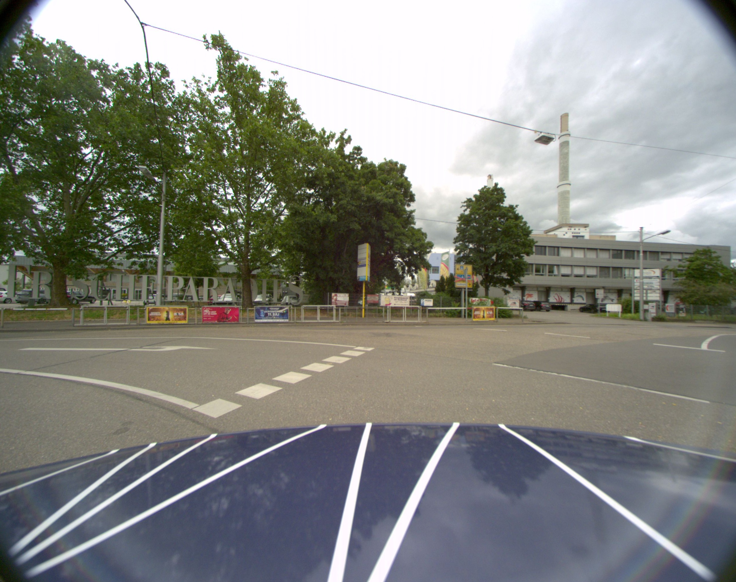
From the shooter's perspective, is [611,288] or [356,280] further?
[611,288]

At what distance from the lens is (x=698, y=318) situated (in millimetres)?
27353

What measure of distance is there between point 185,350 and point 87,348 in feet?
10.3

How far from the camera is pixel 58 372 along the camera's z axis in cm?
526

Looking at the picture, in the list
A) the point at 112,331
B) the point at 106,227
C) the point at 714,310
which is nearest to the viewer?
the point at 112,331

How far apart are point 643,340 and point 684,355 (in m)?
3.48

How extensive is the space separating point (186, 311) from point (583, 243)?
5679 cm

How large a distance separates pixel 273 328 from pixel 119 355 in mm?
7215

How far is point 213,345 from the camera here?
820 centimetres

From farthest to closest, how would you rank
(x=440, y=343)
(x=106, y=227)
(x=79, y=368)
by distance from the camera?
(x=106, y=227)
(x=440, y=343)
(x=79, y=368)

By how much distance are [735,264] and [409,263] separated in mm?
47644

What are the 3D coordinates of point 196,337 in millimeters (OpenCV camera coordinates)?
(-6696, 1668, 9985)

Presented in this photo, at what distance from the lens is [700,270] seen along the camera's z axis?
104ft

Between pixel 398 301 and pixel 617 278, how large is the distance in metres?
49.0

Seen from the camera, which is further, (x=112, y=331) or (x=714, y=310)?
(x=714, y=310)

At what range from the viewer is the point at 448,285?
851 inches

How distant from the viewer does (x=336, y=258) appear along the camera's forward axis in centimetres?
1995

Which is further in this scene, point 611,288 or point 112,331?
point 611,288

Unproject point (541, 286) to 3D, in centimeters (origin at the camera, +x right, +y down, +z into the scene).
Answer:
(3027, -138, 4536)

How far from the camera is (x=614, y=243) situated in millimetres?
45390

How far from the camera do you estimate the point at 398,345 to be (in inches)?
335

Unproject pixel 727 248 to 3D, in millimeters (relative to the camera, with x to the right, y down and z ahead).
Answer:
(66302, -8432, 47865)

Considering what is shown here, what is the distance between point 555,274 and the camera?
4540cm
